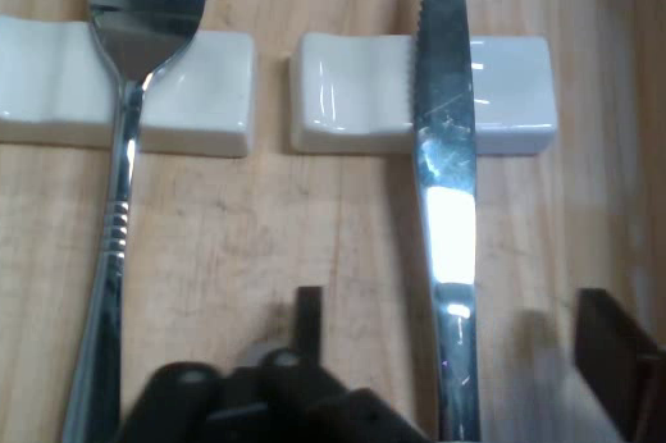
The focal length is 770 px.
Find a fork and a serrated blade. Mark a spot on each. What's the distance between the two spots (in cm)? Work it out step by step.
Fork: pixel (145, 12), depth ≈ 21.3 cm
Serrated blade: pixel (443, 85), depth ≈ 21.9 cm
Gap across the image ≈ 8.5 cm
Depth gap = 21.9 − 21.3 = 0.6 cm
Straight-line distance = √(gap across the image² + depth gap²) = √(8.5² + 0.6²) = 8.5 cm
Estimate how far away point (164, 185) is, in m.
0.22
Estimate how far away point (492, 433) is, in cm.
20.8
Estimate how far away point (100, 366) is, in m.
0.20
